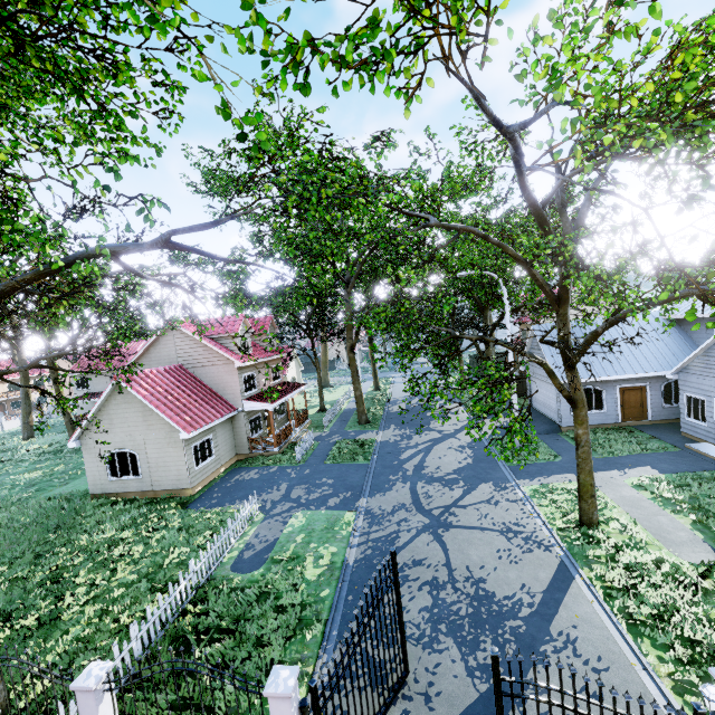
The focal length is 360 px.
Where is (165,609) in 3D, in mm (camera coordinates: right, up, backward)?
(-5724, -7526, -10680)

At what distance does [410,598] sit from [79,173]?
12.5m

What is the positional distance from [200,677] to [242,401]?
15952 mm

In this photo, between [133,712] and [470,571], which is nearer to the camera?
[133,712]

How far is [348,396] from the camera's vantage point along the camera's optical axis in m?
40.6

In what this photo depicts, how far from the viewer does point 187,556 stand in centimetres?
1326

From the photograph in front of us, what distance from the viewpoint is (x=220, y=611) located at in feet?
34.2

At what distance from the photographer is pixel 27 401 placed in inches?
1457

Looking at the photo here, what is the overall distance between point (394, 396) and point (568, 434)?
67.8ft

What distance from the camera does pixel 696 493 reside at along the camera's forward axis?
43.4ft

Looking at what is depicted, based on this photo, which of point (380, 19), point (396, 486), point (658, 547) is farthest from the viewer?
point (396, 486)

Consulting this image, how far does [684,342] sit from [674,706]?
69.4 ft

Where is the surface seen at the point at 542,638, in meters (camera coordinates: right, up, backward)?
(4.36, -6.63, -8.43)

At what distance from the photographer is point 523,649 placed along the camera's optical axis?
8203 mm

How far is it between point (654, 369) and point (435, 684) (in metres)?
20.8

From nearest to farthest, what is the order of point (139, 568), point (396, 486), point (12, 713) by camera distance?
point (12, 713), point (139, 568), point (396, 486)

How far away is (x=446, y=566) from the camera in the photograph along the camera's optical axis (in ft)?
36.9

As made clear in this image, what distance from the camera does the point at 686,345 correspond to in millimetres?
21047

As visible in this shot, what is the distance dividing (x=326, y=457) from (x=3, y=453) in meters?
31.7

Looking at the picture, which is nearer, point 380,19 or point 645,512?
point 380,19

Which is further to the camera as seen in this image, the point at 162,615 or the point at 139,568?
the point at 139,568

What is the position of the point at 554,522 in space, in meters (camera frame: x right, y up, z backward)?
(7.09, -5.92, -12.85)

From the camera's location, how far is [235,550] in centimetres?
1339
